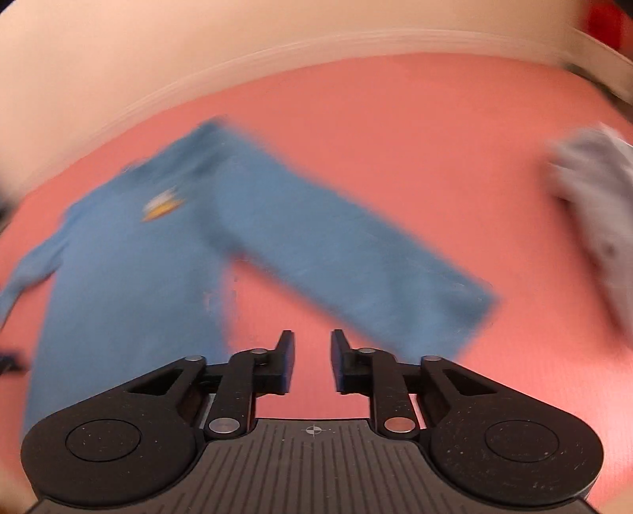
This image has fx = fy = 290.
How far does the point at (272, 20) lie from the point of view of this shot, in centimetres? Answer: 42.3 centimetres.
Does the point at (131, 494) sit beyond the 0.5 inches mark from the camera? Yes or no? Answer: Yes.
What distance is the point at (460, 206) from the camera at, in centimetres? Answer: 24.2 centimetres.
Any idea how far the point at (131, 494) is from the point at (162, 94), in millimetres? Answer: 746 millimetres.
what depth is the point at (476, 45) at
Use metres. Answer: 0.450 metres.
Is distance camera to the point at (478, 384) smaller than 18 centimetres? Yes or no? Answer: Yes.
